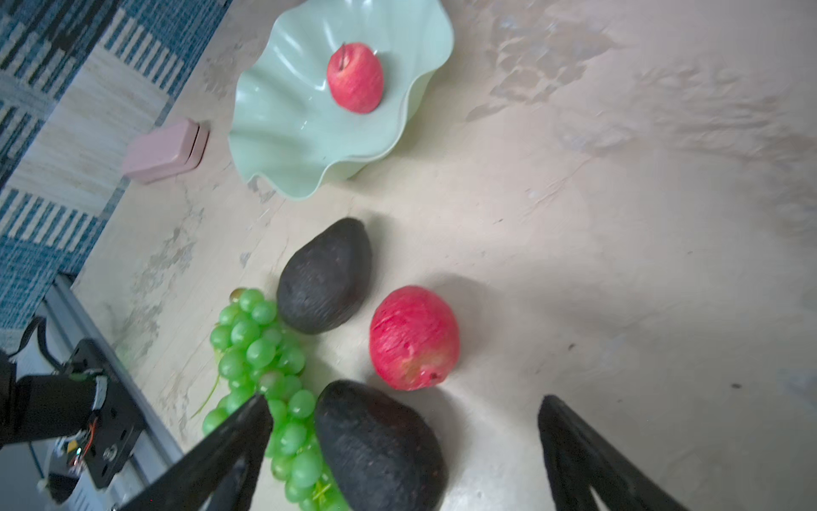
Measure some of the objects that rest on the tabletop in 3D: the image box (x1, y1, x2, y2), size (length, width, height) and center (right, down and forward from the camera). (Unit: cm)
- dark avocado: [277, 218, 372, 334], [8.2, 4.8, 5.7], [-5.1, 1.8, 22.1] cm

